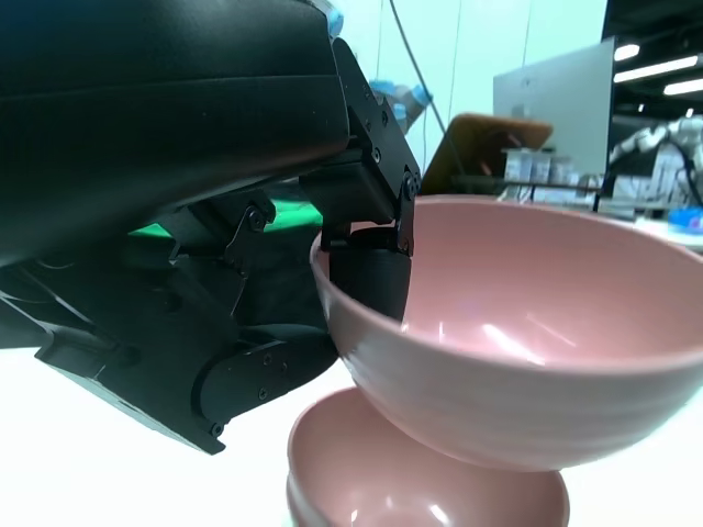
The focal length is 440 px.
depth of the point at (x=414, y=484) = 22.7 centimetres.
the point at (x=367, y=58) depth estimate = 191.9 centimetres.
the point at (x=640, y=480) distance from lens = 27.2 centimetres.
the point at (x=414, y=484) distance from the point at (x=367, y=58) = 197.7 centimetres.
deeper of the point at (x=413, y=484) and the point at (x=31, y=427) = The point at (x=31, y=427).
farther target (the point at (x=209, y=392), the point at (x=680, y=56)) = The point at (x=680, y=56).
